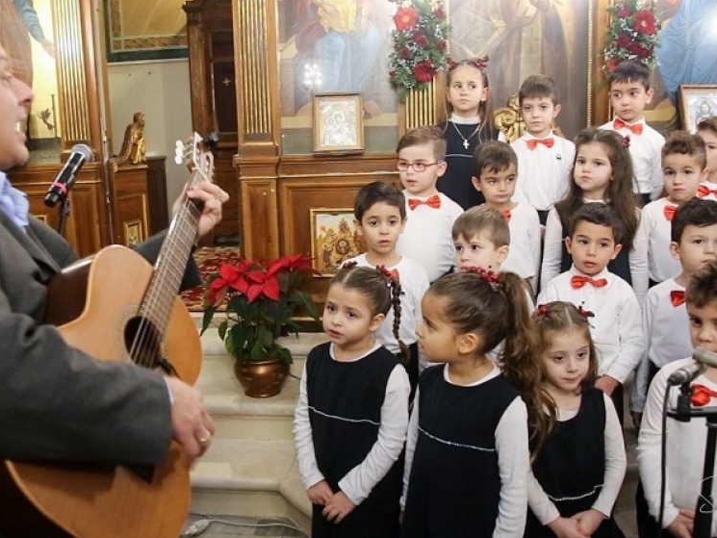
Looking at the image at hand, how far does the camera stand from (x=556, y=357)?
2.12 meters

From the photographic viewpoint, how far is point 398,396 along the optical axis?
225cm

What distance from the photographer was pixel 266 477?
3.20m

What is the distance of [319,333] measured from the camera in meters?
4.47

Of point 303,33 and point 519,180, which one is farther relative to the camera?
point 303,33

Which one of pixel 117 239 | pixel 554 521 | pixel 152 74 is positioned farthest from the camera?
pixel 152 74

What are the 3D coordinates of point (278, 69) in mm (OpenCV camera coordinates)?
(-556, -1385, 4794)

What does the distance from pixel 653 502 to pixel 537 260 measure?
4.50 ft

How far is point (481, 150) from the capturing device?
3.14 meters

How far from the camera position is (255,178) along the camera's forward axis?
15.8 ft

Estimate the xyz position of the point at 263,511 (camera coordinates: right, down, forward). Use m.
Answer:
(-0.45, 1.13, 3.23)

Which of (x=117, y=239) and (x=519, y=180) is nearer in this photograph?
(x=519, y=180)

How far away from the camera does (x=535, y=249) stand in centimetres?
315

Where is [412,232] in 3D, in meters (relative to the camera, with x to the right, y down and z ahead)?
(0.25, -0.17, 3.19)

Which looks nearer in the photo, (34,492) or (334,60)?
(34,492)

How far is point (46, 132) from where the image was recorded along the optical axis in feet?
18.3

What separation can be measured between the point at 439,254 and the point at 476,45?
2.20 metres

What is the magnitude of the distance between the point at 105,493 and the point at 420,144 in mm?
2316

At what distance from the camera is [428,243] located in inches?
125

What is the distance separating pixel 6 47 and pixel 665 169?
497 centimetres

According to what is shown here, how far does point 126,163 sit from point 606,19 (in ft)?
13.8

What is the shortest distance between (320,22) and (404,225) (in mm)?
2277

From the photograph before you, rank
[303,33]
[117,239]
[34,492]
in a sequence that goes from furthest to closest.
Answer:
[117,239] > [303,33] > [34,492]
